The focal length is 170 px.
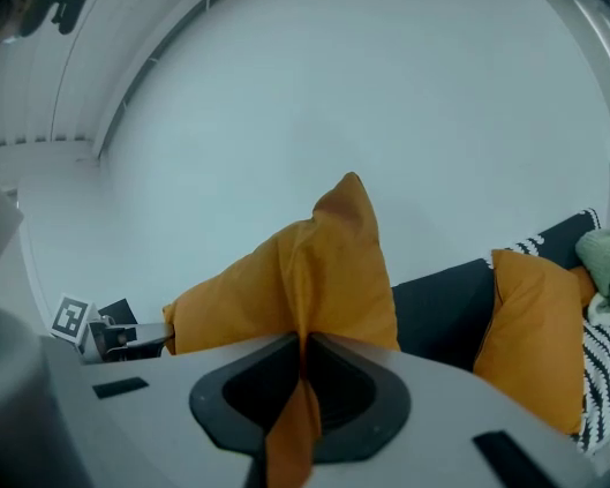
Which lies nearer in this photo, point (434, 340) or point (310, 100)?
point (434, 340)

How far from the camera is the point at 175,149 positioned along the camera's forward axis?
835 millimetres

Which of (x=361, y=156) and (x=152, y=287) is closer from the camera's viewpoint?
(x=361, y=156)

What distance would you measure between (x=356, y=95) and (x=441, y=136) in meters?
0.332

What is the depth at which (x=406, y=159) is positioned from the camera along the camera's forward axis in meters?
0.517

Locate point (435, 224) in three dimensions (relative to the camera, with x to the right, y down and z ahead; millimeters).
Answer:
(460, -72, 529)

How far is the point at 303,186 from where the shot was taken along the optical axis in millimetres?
655

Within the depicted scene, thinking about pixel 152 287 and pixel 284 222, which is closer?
pixel 284 222

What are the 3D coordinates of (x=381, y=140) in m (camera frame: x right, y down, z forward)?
(0.262, -0.363, 0.528)

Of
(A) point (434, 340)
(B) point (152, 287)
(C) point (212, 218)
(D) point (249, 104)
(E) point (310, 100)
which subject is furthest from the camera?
(B) point (152, 287)

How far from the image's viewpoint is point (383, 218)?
589 millimetres

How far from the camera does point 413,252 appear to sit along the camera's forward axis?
57.7cm

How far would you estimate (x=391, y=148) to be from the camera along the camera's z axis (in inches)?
20.64

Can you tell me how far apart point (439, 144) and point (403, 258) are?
1.415 feet

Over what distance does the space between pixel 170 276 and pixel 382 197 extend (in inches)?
57.70

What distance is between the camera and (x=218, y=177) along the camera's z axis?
0.774m

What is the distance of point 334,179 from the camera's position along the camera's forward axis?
0.611m

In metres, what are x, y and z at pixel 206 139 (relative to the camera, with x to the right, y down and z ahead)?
(-0.498, -0.535, 0.749)

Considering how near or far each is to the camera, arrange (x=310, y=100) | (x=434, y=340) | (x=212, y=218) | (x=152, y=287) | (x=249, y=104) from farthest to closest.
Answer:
(x=152, y=287), (x=212, y=218), (x=249, y=104), (x=310, y=100), (x=434, y=340)

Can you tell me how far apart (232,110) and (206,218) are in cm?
55.3

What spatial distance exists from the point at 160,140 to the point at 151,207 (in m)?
0.478

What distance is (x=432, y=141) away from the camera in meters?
0.469

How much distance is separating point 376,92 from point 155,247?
1.650m
